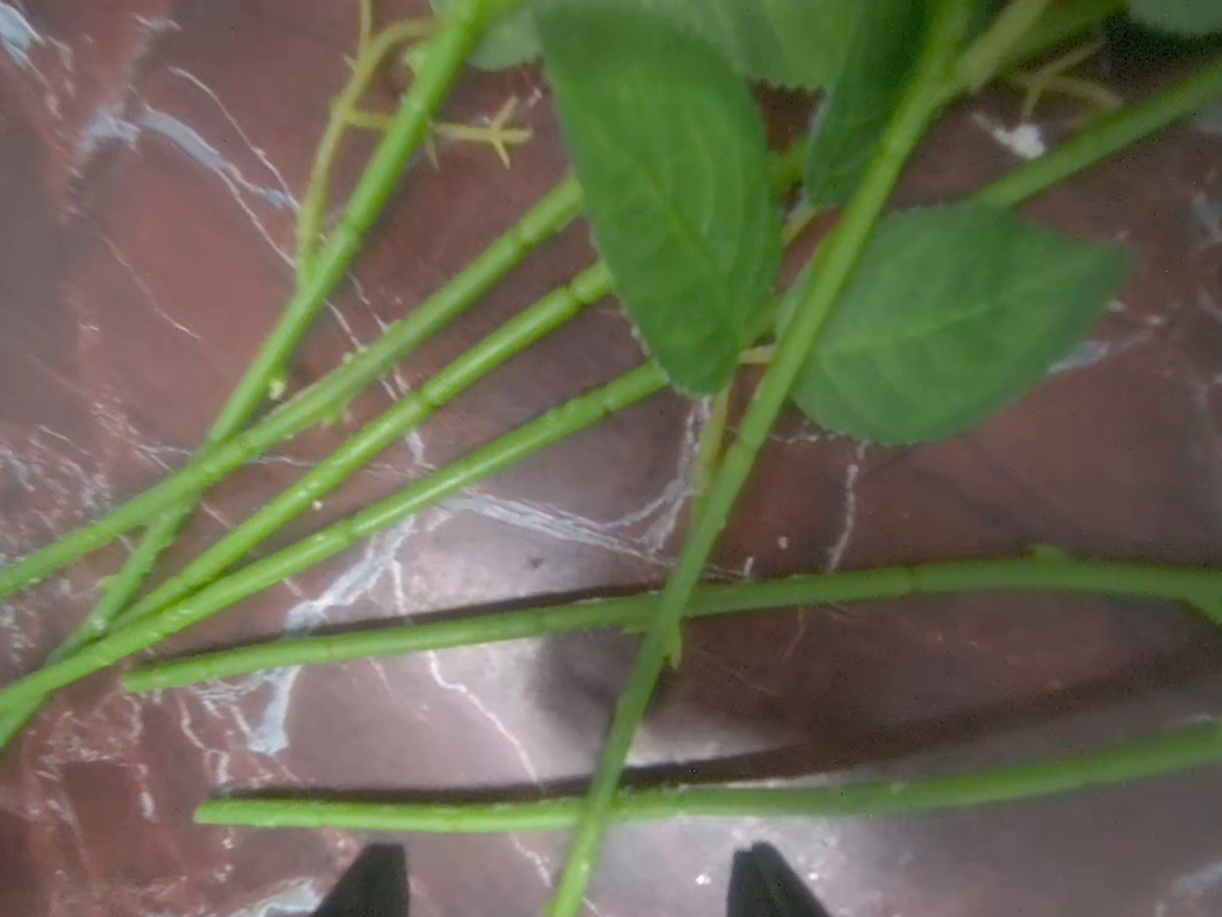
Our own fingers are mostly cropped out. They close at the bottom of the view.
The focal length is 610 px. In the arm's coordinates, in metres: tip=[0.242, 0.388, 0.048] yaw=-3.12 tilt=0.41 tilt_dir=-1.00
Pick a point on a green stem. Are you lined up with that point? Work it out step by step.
Green stem: pixel (745, 803)
Going straight down, the gripper lands at: (604, 761)
Offset right in the picture ≈ 0.029 m
Offset up in the picture ≈ -0.004 m
Picture right, in the arm's axes = (cos(yaw), sin(yaw)) = (cos(-3.12), sin(-3.12)) = (-1.000, -0.022)
Picture up, in the arm's axes = (-sin(yaw), cos(yaw)) = (0.022, -1.000)
Move = offset right * picture right + offset up * picture up = 0.029 * (-1.000, -0.022) + (-0.004) * (0.022, -1.000) = (-0.029, 0.003) m
Target = tip + move = (0.242, 0.388) + (-0.029, 0.003) = (0.213, 0.391) m
Distance to move = sqrt((-0.029)^2 + 0.003^2) = 0.029 m
Lined up (within 0.02 m)? 0.029 >= 0.02, so no
